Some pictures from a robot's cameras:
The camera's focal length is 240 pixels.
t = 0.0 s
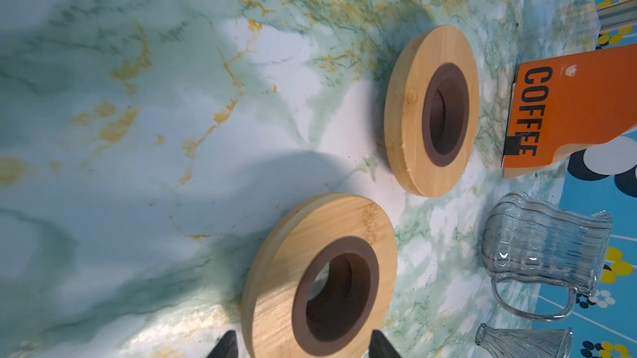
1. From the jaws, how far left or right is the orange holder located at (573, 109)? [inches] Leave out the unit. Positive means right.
+11.1
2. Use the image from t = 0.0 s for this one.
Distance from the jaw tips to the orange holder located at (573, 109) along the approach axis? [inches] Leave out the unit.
7.8
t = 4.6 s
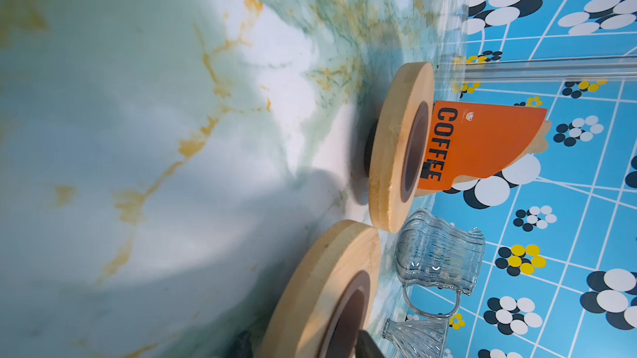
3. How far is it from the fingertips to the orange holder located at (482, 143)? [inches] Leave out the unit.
12.9
